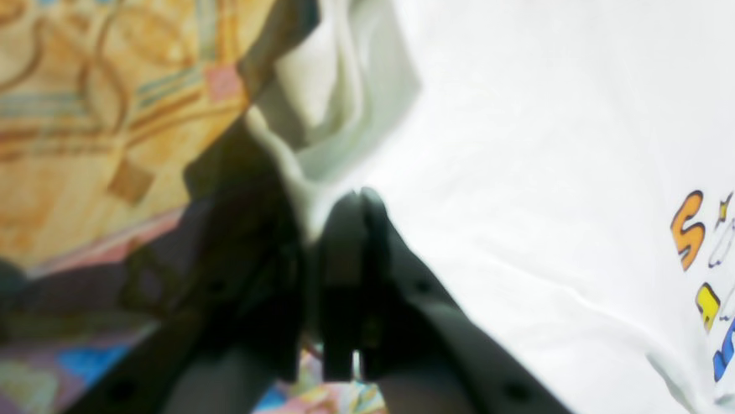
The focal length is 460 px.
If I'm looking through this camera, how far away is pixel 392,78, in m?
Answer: About 0.122 metres from the camera.
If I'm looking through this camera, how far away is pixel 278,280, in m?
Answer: About 0.090 metres from the camera.
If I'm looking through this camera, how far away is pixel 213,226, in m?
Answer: About 0.108 metres from the camera.
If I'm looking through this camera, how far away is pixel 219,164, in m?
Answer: About 0.106 metres from the camera.
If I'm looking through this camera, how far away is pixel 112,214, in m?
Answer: About 0.096 metres from the camera.
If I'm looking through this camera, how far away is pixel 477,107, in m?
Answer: About 0.145 metres from the camera.
